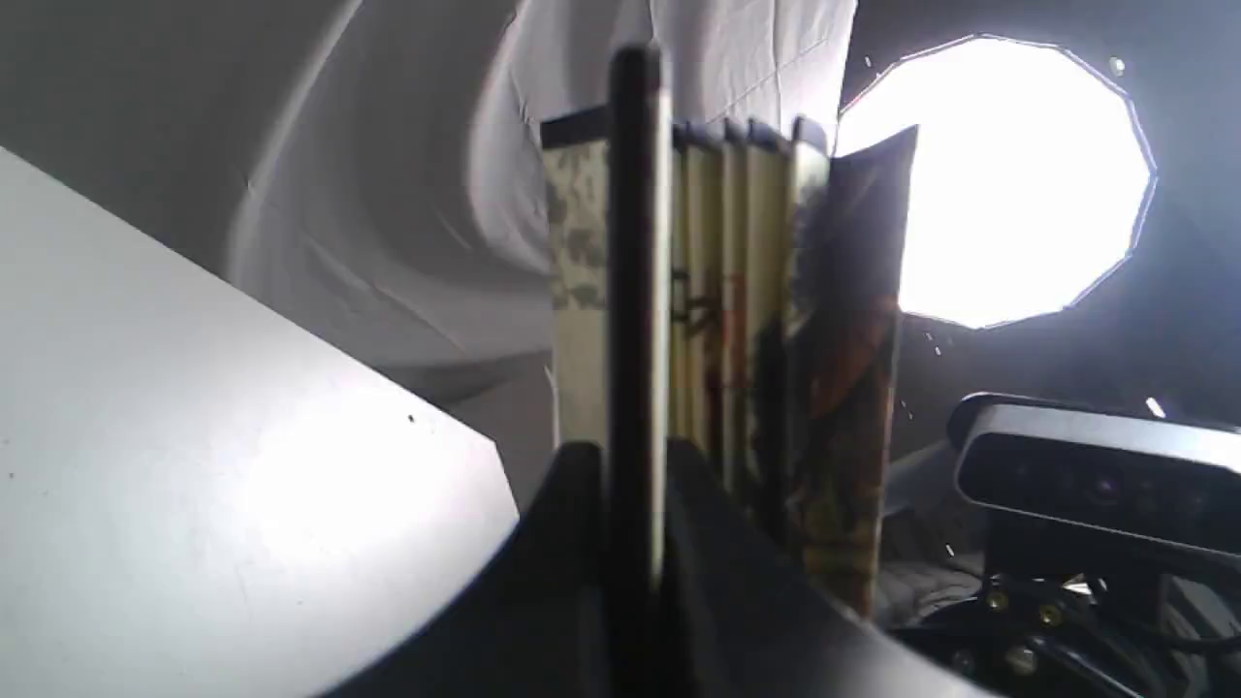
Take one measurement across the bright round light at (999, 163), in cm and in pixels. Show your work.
Actual span: about 78.6 cm
Edges: (948, 44), (1061, 309)
Apparent span = sqrt((1061 - 948)^2 + (309 - 44)^2) = 288 px
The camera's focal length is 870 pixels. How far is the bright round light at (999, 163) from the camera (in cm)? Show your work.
Depth = focal length * actual span / apparent span = 870 * 78.6 / 288 = 237.4 cm
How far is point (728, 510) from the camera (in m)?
0.096
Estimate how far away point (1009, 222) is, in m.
2.358
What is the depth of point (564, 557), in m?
0.085
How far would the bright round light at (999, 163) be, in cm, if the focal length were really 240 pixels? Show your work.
Depth = focal length * actual span / apparent span = 240 * 78.6 / 288 = 65.5 cm
